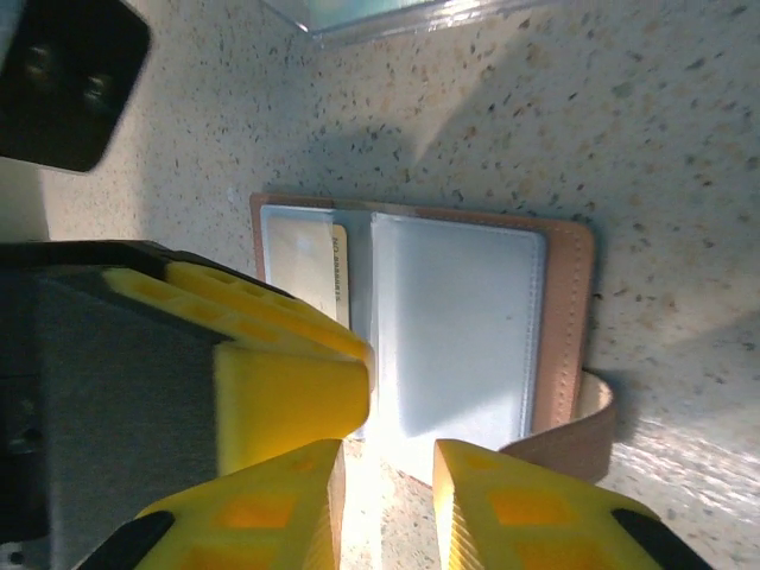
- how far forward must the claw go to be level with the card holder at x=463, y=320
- 56 mm.
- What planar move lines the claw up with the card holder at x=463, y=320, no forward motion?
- Right by 23 mm, up by 1 mm.
